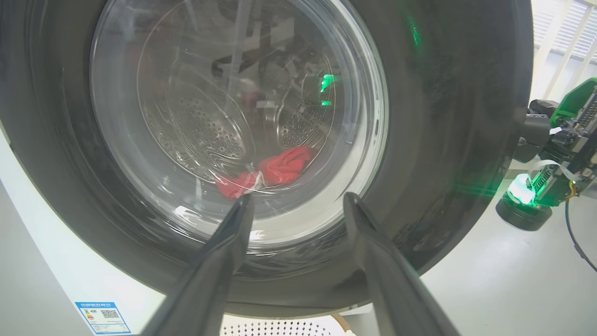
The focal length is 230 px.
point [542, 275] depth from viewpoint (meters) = 0.636
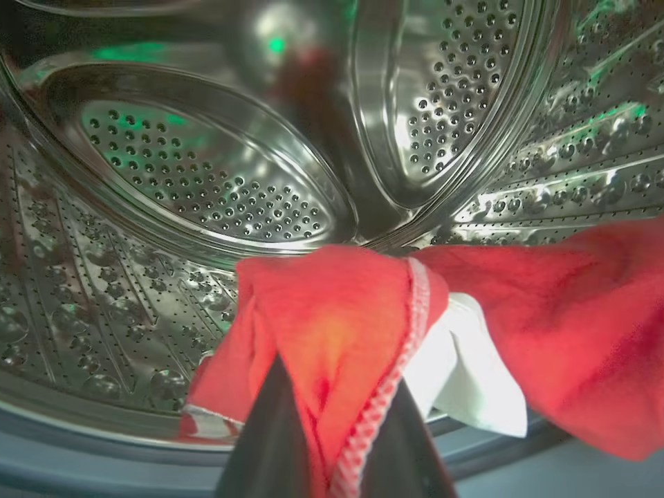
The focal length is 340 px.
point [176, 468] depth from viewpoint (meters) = 0.186
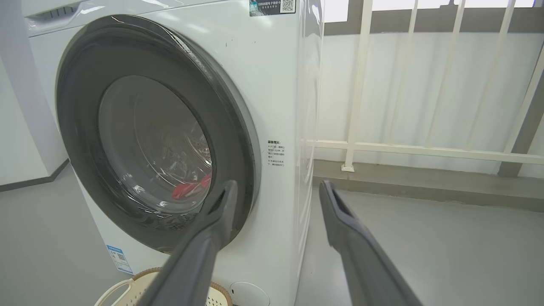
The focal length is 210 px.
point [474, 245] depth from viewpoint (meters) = 0.715
